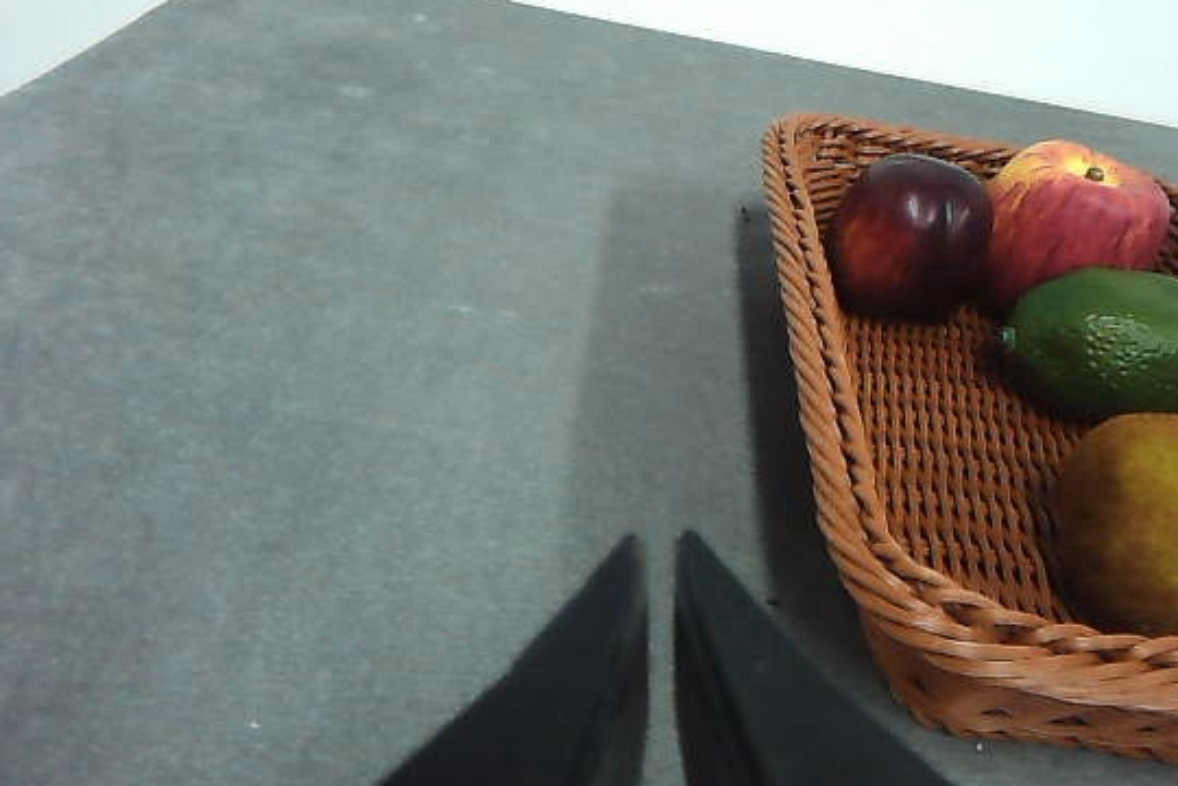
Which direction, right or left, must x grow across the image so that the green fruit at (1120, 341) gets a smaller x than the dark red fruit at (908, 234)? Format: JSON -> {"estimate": "left"}
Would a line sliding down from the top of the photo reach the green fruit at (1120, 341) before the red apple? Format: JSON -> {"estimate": "no"}
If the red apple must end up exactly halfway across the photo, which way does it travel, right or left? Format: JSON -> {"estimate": "left"}
